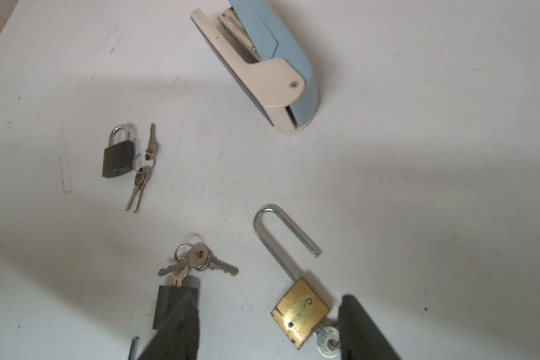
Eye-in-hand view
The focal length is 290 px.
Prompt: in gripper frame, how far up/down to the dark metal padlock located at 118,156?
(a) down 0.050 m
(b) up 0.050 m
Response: (a)

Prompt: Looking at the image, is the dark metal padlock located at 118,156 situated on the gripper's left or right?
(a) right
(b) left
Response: (b)

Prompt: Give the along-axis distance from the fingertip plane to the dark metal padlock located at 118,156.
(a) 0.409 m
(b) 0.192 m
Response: (b)

